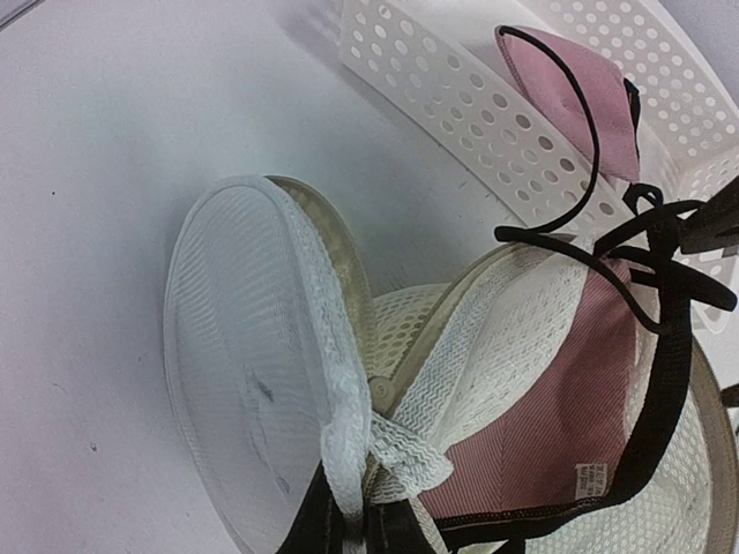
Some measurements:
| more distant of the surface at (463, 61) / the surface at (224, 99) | The surface at (224, 99). |
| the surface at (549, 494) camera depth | 15.5 centimetres. |
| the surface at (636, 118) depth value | 24.2 centimetres. |
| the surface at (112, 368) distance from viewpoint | 18.4 centimetres. |
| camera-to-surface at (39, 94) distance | 20.5 centimetres. |
